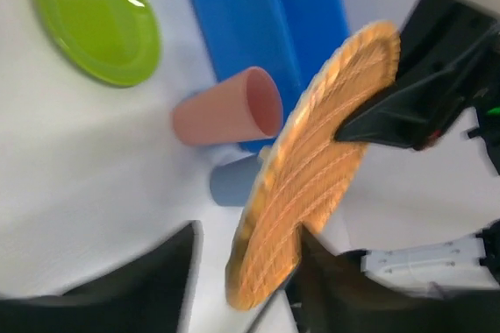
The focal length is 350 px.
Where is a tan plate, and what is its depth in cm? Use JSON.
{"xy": [308, 171], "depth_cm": 21.5}
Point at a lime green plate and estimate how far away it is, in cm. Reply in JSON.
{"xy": [97, 17], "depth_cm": 37.4}
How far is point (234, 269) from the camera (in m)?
0.15
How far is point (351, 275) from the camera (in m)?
0.09
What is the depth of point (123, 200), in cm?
37.9
